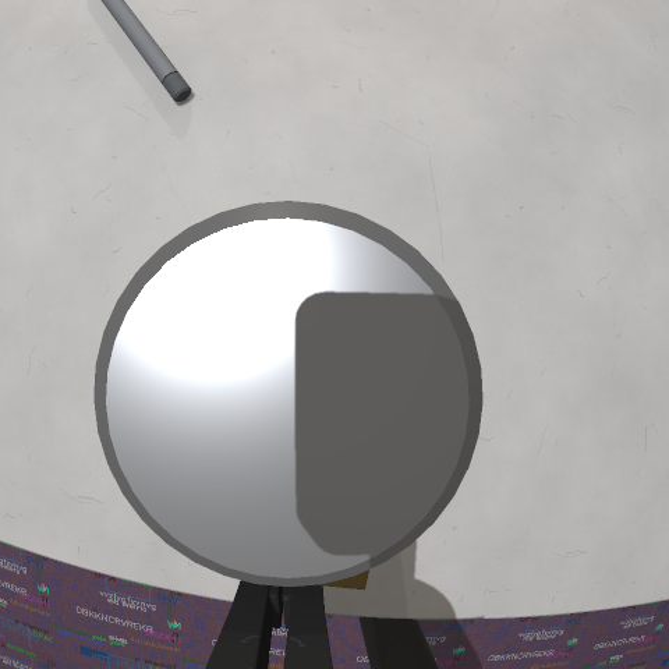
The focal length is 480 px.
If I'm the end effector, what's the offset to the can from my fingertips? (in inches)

right by 0.2, then up by 2.0, then back by 0.5

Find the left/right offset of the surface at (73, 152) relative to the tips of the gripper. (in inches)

left by 4.3

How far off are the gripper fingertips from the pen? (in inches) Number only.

8.3

